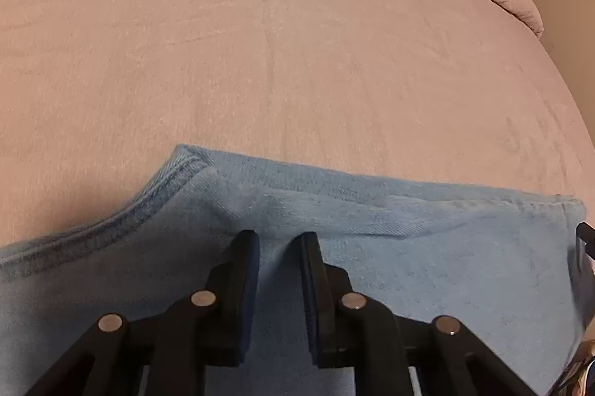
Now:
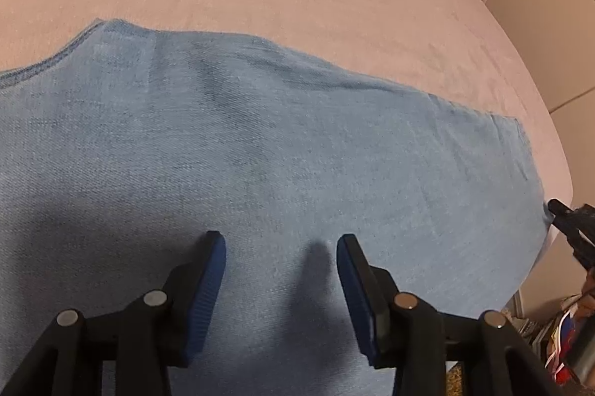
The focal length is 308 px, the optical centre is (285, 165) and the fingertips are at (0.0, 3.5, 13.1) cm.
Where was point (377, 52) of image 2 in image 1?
[466, 148]
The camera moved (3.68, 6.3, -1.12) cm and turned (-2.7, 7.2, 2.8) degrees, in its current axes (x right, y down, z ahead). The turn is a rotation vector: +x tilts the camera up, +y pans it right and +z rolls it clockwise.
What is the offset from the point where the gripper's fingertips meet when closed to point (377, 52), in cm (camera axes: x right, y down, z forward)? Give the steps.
Same point in image 1: (466, 148)
Lens distortion: too large to triangulate
Depth by eye ≈ 23.4 cm
Right of the camera ≈ 7.6 cm
Down from the camera ≈ -9.3 cm
Offset = (right, down, depth) − fingertips = (7.6, -9.3, 23.4) − (0.0, 3.5, 13.1) = (7.6, -12.8, 10.3) cm
Would closing now pinch that exact spot? no
